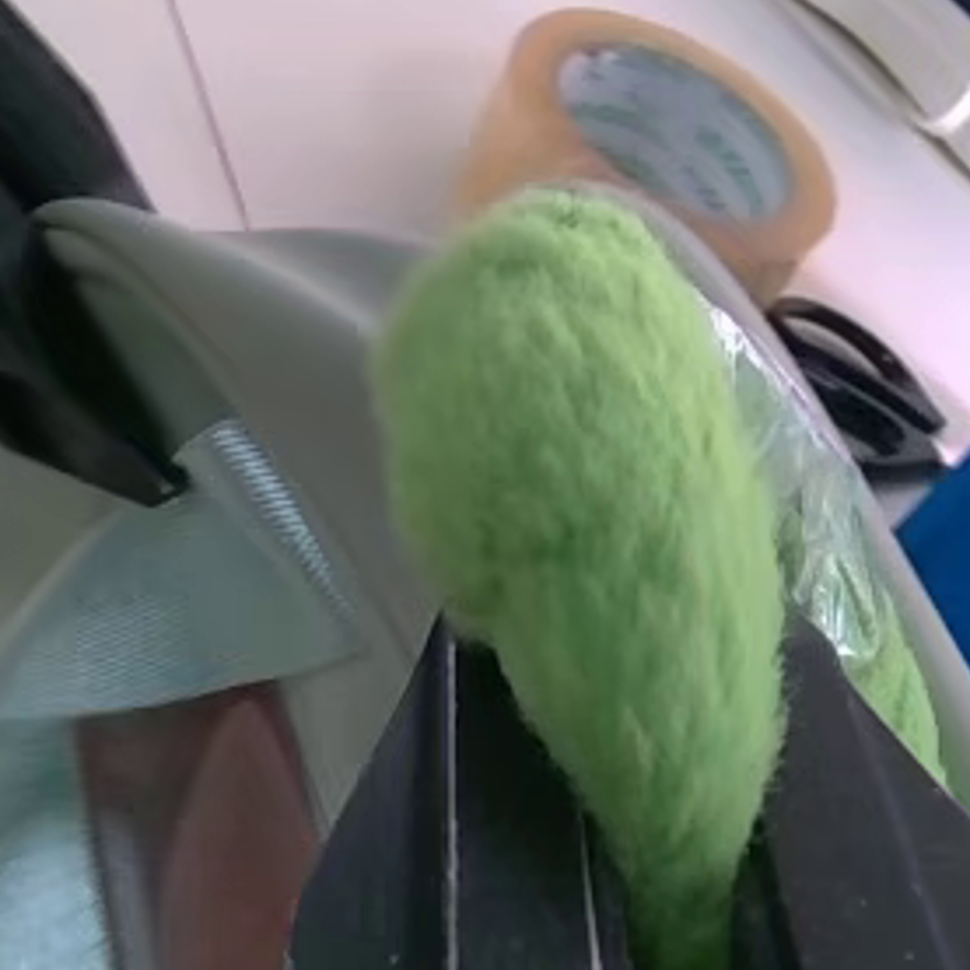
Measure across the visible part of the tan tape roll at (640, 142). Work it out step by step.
True span ≈ 10.7 cm
Endpoints: (490, 98), (836, 201)
Apparent span = sqrt((836 - 490)^2 + (201 - 98)^2) = 361 px
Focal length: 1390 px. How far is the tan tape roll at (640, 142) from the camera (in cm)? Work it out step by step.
Distance from the camera = focal length * true span / apparent span = 1390 * 10.7 / 361 = 41.2 cm
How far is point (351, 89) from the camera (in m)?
0.414
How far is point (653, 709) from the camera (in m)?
0.063
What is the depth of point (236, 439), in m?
0.135
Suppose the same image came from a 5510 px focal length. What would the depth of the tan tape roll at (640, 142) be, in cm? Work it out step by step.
Distance from the camera = focal length * true span / apparent span = 5510 * 10.7 / 361 = 163.3 cm
